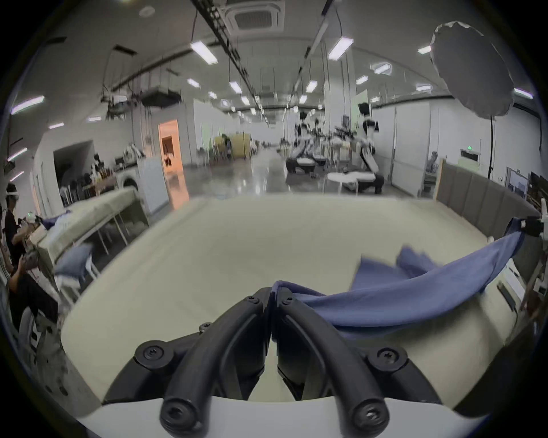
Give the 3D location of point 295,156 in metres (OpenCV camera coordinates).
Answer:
(0.530, -1.561, 3.785)

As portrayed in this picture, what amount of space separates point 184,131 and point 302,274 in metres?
7.678

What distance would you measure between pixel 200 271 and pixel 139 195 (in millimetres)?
1593

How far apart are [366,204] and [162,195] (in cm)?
273.6

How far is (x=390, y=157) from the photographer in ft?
9.247

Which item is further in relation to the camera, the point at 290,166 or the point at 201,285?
the point at 290,166

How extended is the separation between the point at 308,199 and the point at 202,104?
785.0cm

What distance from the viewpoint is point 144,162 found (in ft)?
5.614

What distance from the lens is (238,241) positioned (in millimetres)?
551

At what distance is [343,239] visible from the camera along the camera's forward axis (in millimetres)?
535

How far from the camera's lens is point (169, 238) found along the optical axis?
576 mm

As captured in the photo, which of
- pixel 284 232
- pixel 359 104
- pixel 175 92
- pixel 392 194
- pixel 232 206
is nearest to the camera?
pixel 284 232

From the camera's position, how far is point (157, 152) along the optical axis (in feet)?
19.091

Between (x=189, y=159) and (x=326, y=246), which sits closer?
(x=326, y=246)

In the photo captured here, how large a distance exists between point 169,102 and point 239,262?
780.9 centimetres

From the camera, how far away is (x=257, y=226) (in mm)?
648

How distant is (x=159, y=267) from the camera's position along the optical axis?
41.7cm

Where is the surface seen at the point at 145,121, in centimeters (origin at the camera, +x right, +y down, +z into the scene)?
(-561.1, -431.5, 471.7)

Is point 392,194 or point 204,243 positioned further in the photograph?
point 392,194

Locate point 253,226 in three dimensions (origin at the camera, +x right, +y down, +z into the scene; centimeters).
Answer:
(-8.3, 2.8, 64.4)

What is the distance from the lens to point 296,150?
370.0 cm

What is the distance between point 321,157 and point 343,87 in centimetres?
310.8

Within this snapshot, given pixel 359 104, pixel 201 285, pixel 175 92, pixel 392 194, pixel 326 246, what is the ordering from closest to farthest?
pixel 201 285
pixel 326 246
pixel 359 104
pixel 392 194
pixel 175 92
